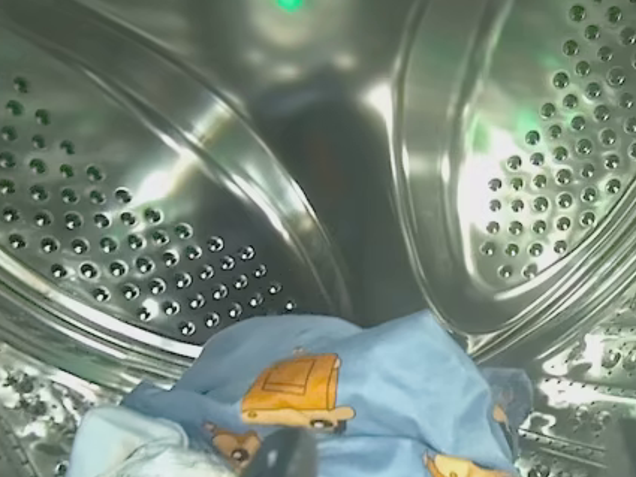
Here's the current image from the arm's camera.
Measure the straight-line distance from the point at x=210, y=397 to the clothes at x=377, y=419. (in centimetres) Leave out the unit.
Answer: 6.9
Between the point at x=268, y=135 and the point at x=370, y=356, what's closest to the camera?
Answer: point at x=370, y=356
What's the camera's distance to the clothes at x=377, y=419, in centimetres? Leave out the unit.
Answer: 25.9
